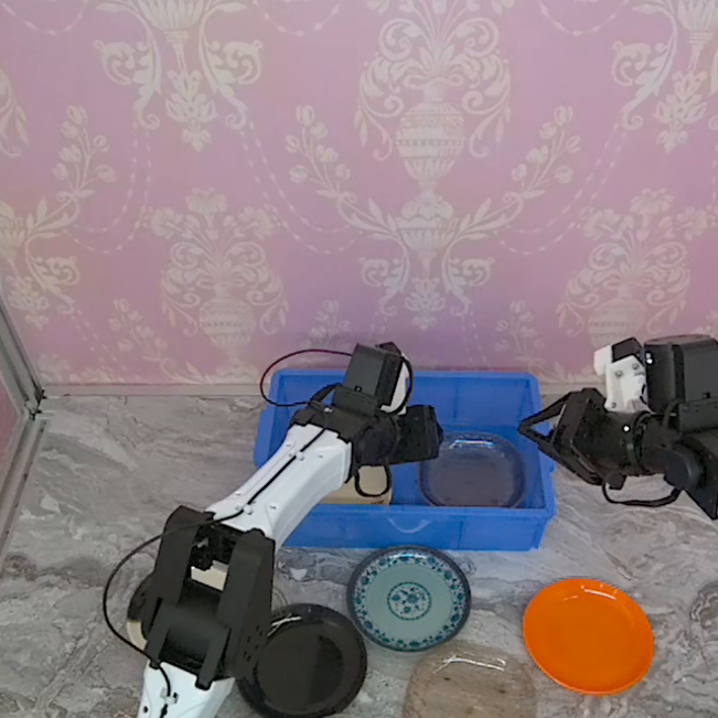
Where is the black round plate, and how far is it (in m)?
(290, 672), 0.946 m
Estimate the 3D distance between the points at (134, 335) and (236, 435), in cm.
21.3
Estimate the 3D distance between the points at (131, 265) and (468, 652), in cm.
67.3
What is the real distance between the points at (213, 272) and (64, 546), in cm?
41.3
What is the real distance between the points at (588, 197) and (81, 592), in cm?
80.2
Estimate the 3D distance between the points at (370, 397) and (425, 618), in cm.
28.9
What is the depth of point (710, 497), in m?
0.660
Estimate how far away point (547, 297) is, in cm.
115.1
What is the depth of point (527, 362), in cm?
123.6
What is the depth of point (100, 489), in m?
1.129
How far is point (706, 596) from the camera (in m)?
1.013
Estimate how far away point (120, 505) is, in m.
1.107
